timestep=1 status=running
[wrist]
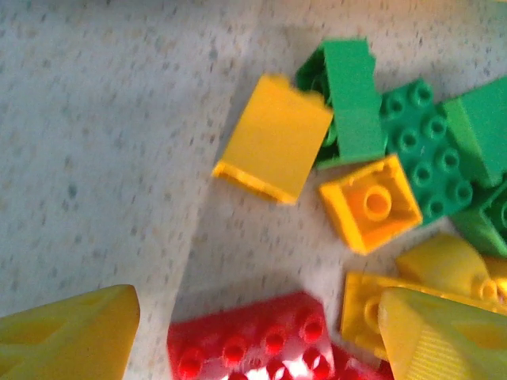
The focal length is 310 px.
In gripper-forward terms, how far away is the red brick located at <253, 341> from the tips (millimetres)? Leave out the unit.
10
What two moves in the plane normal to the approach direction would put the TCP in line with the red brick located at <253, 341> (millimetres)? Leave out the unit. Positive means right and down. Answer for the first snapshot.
-1, 32
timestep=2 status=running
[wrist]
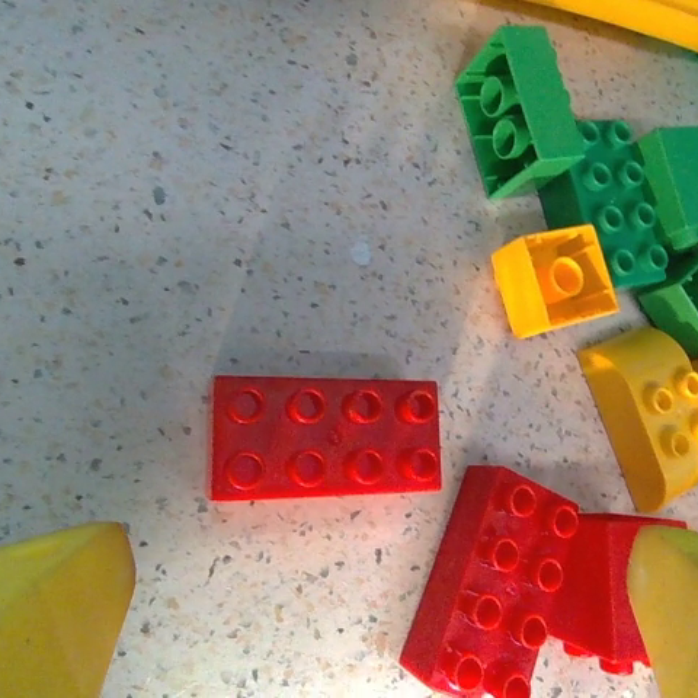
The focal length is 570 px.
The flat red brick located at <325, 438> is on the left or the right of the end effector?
left
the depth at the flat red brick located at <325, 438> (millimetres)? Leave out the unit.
150
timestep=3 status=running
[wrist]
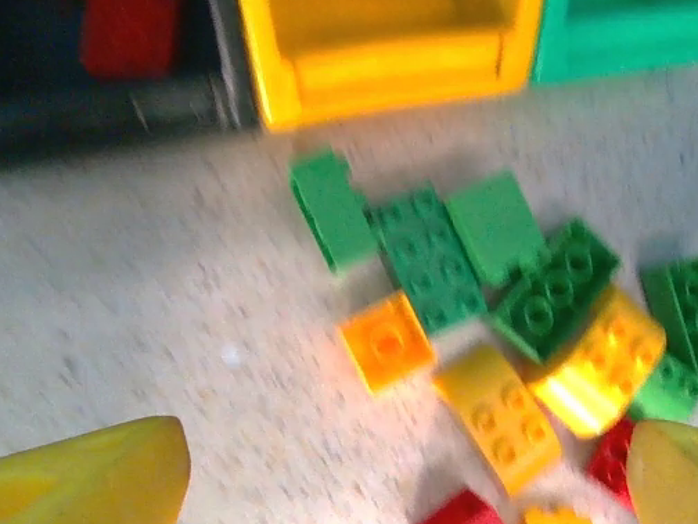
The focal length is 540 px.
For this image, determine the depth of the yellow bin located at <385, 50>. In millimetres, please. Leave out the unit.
218
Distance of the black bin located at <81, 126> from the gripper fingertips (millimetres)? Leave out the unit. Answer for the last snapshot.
179
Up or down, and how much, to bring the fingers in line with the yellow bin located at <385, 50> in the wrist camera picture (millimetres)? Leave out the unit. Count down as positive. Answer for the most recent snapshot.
-46
